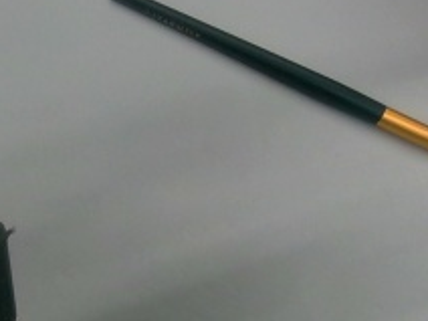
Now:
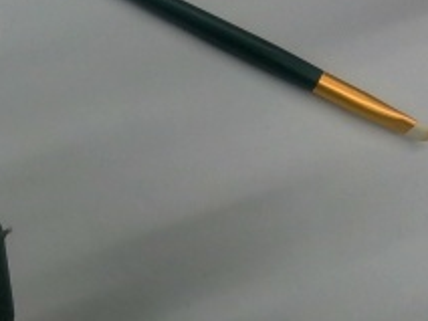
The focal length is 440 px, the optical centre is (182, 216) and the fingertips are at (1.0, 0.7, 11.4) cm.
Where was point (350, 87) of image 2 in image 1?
[412, 121]
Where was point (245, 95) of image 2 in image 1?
[315, 128]
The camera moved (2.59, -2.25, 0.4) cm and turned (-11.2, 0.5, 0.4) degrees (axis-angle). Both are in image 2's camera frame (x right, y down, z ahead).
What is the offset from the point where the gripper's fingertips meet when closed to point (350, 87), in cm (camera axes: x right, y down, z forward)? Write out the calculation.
Same point in image 1: (412, 121)
Lens distortion: small
With the camera's turn undone = (412, 121) rotated by (11.2, -0.5, -0.4) degrees = (421, 25)
Parallax in x = 421 − 350 = 71 px
Pixels from centre = 421 − 182 = 239 px
Depth = (focal length × move right − pixels from centre × move ahead) ÷ parallax = (440 × 2.59 − 239 × 0.4) ÷ 71 = (1139.6 − 95.6) ÷ 71 = 1044 ÷ 71 = 14.7 cm
Right of the camera = (x − centre x) × depth ÷ focal length = (350 − 182) × 14.7 ÷ 440 = 5.6 cm
Down from the camera = (y − centre y) × depth ÷ focal length = (87 − 216) × 14.7 ÷ 440 = -4.3 cm
Offset = (right, down, depth) − fingertips = (5.6, -4.3, 14.7) − (1.0, 0.7, 11.4) = (4.6, -5.0, 3.3) cm
Would closing now pinch that exact spot? no
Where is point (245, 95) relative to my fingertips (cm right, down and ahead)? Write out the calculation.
Same point in image 1: (315, 128)
Lens distortion: small
With the camera's turn undone = (315, 128) rotated by (11.2, -0.5, -0.4) degrees = (318, 33)
Parallax in x = 318 − 245 = 73 px
Pixels from centre = 318 − 182 = 136 px
Depth = (focal length × move right − pixels from centre × move ahead) ÷ parallax = (440 × 2.59 − 136 × 0.4) ÷ 73 = (1139.6 − 54.4) ÷ 73 = 1085.2 ÷ 73 = 14.9 cm
Right of the camera = (x − centre x) × depth ÷ focal length = (245 − 182) × 14.9 ÷ 440 = 2.1 cm
Down from the camera = (y − centre y) × depth ÷ focal length = (95 − 216) × 14.9 ÷ 440 = -4.1 cm
Offset = (right, down, depth) − fingertips = (2.1, -4.1, 14.9) − (1.0, 0.7, 11.4) = (1.1, -4.8, 3.5) cm
Would closing now pinch that exact spot? no
